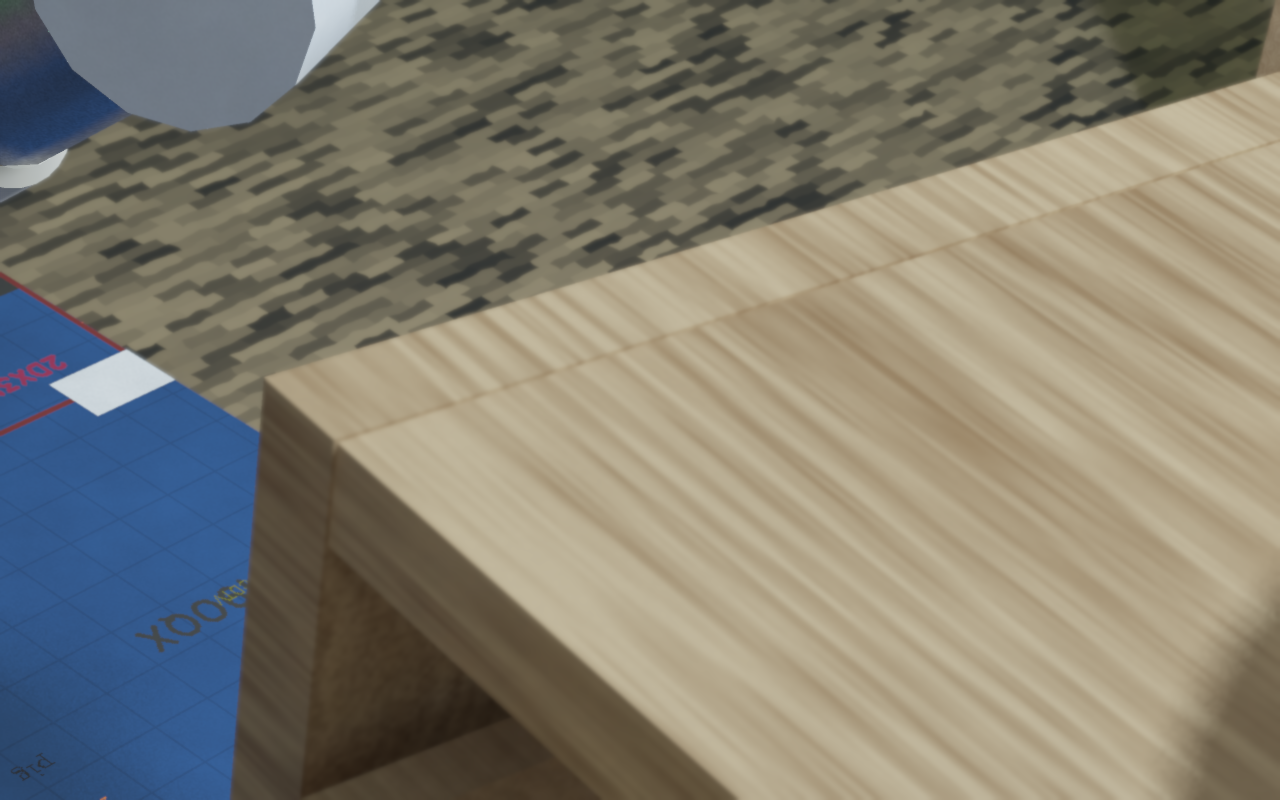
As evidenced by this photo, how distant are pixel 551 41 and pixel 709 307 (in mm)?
2553

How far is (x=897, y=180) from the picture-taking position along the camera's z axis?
2.783 metres

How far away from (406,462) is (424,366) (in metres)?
0.018

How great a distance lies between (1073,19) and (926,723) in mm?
2811

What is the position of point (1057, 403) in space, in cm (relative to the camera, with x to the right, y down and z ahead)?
(4.6, 0.0, 37.0)

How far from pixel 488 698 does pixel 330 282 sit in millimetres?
2166

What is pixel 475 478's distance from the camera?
34.4 centimetres

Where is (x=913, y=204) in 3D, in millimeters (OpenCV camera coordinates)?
(33, -23, 403)

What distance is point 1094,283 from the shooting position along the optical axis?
39.4 centimetres

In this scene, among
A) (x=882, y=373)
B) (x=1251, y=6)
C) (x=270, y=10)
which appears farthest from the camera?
(x=1251, y=6)

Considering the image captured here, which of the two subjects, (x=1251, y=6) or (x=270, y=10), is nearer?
(x=270, y=10)

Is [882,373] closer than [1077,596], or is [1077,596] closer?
[1077,596]

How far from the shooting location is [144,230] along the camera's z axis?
2564 mm

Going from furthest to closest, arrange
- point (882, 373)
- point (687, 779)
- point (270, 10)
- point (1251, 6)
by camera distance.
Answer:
point (1251, 6) > point (270, 10) > point (882, 373) > point (687, 779)

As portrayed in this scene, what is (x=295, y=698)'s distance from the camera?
366 mm

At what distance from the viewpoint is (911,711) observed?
32.1cm

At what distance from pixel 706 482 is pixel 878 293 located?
47 mm

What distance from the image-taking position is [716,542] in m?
0.340

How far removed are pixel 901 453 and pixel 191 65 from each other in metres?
0.284

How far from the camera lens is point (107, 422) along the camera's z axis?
110.6 cm

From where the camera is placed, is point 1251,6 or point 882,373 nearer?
point 882,373

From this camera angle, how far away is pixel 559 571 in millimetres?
333

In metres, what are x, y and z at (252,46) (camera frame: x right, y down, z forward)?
(-0.069, -0.063, 0.606)
